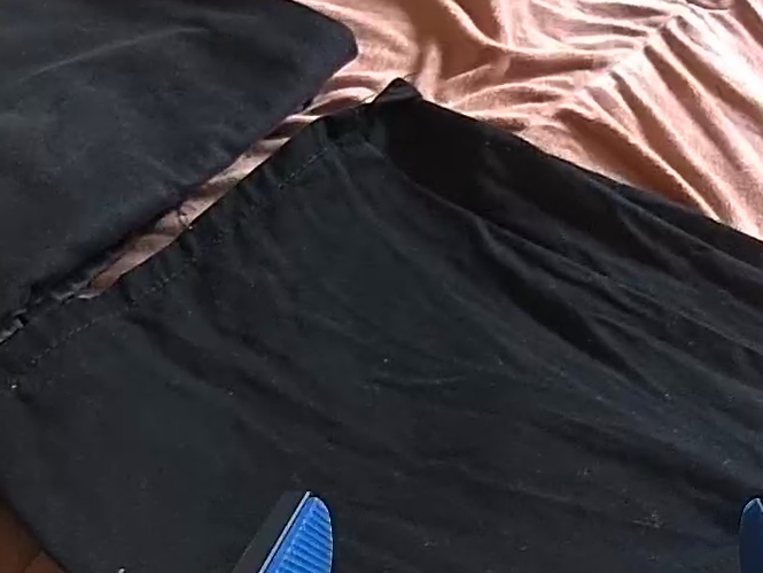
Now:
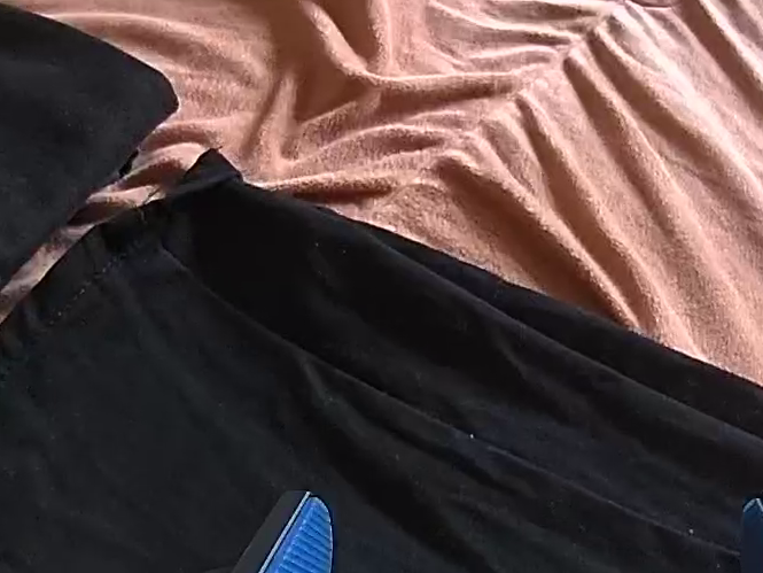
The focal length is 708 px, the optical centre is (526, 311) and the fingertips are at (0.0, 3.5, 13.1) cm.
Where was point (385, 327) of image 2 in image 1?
[539, 203]
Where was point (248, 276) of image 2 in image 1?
[434, 164]
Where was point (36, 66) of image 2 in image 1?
[238, 15]
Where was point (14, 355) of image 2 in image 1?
[255, 201]
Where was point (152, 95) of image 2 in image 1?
[342, 42]
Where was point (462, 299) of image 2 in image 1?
[596, 187]
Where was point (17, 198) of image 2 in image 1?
[238, 103]
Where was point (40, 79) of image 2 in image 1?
[244, 25]
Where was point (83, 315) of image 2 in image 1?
[310, 179]
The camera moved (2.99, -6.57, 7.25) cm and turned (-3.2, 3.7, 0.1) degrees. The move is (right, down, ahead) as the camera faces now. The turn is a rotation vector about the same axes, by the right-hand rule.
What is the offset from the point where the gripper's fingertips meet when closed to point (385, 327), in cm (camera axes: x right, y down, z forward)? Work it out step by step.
Match in image 1: (539, 203)
Lens distortion: small
With the camera's turn undone = (539, 203) rotated by (3.2, -3.7, -0.1) degrees = (493, 162)
Parallax in y = 162 - 327 = -165 px
Pixels from centre = 162 - 311 = -149 px
Depth = (focal length · move down - pixels from centre · move ahead) / parallax = (708 · (-6.57) - (-149) · 7.25) / (-165) = (-4651.56 - (-1080.25)) / (-165) = -3571.31 / (-165) = 21.6 cm
Right of the camera = (x - centre x) · depth / focal length = (385 - 526) · 21.6 / 708 = -4.3 cm
Down from the camera = (y - centre y) · depth / focal length = (327 - 311) · 21.6 / 708 = 0.5 cm
Offset = (right, down, depth) - fingertips = (-4.3, 0.5, 21.6) - (0.0, 3.5, 13.1) = (-4.3, -3.0, 8.5) cm
Would the fingertips close on that exact spot? no
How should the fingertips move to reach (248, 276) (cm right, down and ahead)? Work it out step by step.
Match in image 1: (434, 164)
Lens distortion: large, but it has little effect on this depth
With the camera's turn undone = (434, 164) rotated by (3.2, -3.7, -0.1) degrees = (385, 121)
Parallax in y = 121 - 276 = -155 px
Pixels from centre = 121 - 311 = -190 px
Depth = (focal length · move down - pixels from centre · move ahead) / parallax = (708 · (-6.57) - (-190) · 7.25) / (-155) = (-4651.56 - (-1377.5)) / (-155) = -3274.06 / (-155) = 21.1 cm
Right of the camera ≈ -8.8 cm
Down from the camera ≈ -1.1 cm
Offset = (right, down, depth) - fingertips = (-8.8, -1.1, 21.1) - (0.0, 3.5, 13.1) = (-8.8, -4.6, 8.0) cm
Would the fingertips close on that exact spot? no
